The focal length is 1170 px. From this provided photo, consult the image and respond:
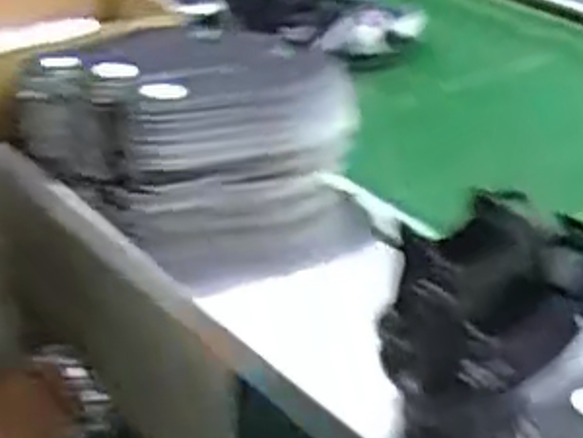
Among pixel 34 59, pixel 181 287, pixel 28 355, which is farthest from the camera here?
pixel 28 355

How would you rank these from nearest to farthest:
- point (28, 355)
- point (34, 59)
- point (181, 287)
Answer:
point (181, 287) < point (34, 59) < point (28, 355)

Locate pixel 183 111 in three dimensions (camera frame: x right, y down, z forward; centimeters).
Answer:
(-9.4, -9.3, 102.5)

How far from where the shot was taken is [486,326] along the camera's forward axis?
757 mm

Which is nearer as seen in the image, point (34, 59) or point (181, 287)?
point (181, 287)

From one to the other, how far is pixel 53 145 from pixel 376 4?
488 mm

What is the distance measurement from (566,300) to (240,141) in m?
0.375

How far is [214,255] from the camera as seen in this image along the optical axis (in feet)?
3.394

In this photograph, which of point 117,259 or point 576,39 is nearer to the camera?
point 117,259

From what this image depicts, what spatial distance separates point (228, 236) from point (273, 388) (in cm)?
19.5

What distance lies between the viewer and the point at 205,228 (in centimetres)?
103.1

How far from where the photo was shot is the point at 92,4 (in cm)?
129.5

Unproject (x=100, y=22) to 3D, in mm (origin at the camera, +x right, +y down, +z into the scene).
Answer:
(-212, -216, 1304)

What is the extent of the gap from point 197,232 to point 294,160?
4.25 inches

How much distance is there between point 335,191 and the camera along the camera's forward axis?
1072mm

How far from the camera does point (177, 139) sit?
3.326 ft

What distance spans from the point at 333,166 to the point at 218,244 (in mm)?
129

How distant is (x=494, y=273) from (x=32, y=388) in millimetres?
597

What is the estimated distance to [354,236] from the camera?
105.0 centimetres

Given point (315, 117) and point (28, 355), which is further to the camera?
point (28, 355)

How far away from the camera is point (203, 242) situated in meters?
1.033

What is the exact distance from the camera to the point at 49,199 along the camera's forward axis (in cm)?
113.9

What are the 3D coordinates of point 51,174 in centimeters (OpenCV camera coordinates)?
(-23.6, -4.4, 114.9)
